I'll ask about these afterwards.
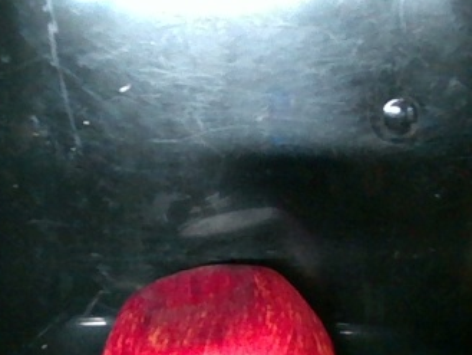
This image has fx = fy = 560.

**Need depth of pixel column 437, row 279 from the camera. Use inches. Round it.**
7 inches

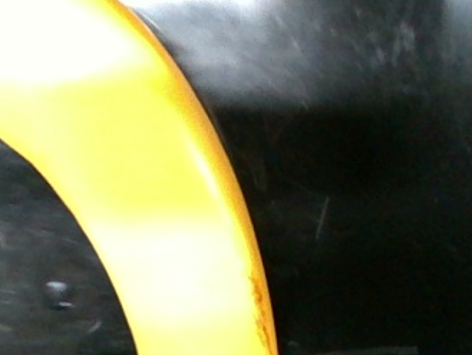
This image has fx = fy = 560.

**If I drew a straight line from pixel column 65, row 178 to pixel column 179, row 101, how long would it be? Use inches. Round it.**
1 inch

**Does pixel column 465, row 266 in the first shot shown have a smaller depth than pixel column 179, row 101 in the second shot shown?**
no

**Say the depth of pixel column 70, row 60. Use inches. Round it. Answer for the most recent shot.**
4 inches

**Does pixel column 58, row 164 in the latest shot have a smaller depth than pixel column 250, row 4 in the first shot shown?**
yes

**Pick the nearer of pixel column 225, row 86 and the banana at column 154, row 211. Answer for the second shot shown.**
the banana at column 154, row 211

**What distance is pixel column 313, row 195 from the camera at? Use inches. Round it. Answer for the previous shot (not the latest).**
7 inches

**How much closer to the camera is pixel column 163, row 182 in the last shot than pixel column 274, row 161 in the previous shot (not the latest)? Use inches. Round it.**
3 inches

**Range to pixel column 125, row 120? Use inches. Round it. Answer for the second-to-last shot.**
7 inches

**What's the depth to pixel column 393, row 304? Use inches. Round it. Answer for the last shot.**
7 inches

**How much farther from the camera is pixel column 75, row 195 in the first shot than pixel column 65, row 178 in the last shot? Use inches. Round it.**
3 inches

